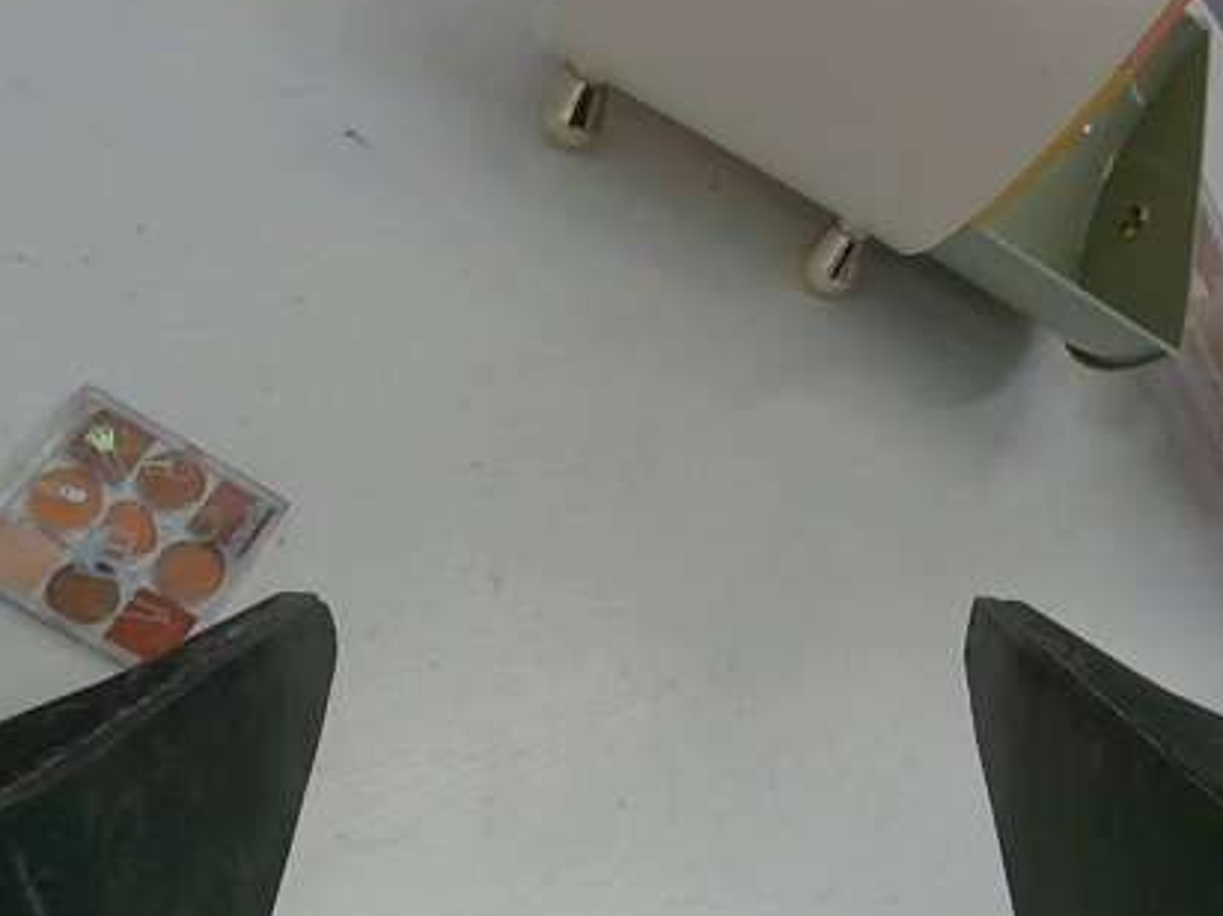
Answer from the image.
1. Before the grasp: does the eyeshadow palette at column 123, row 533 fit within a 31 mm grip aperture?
No.
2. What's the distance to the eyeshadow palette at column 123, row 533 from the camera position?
344 mm.
